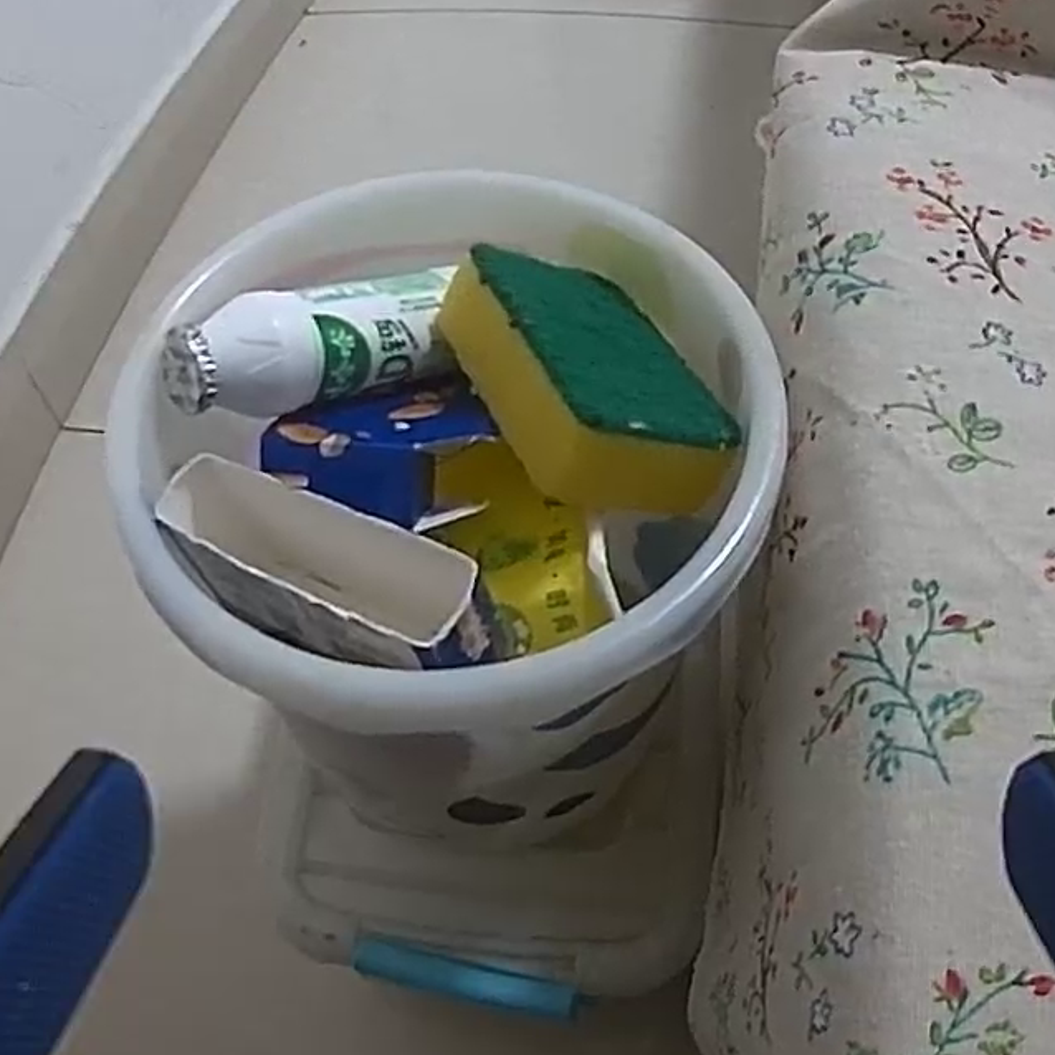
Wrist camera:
Input: In terms of the image's left and right, which way does the white trash bin at (x=528, y=769) go to reach the white bottle? Answer in JSON.
Output: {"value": "left"}
Input: Is the white bottle too wide for the jaws at an opening of 7 cm? Answer in JSON.
Output: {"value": false}
Input: In the image, going from the white trash bin at (x=528, y=769) to the blue carton at (x=371, y=457), is the direction up or down? Answer in JSON.
Output: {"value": "up"}
Input: So if the white bottle at (x=270, y=351) were to go to where the blue carton at (x=371, y=457) is, what's that move in the camera's left/right, up/down and forward/back? Report lengths in cm. Round it. Use signs: + is left and down and forward. Answer in JSON.
Output: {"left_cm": -3, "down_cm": 3, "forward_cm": 0}
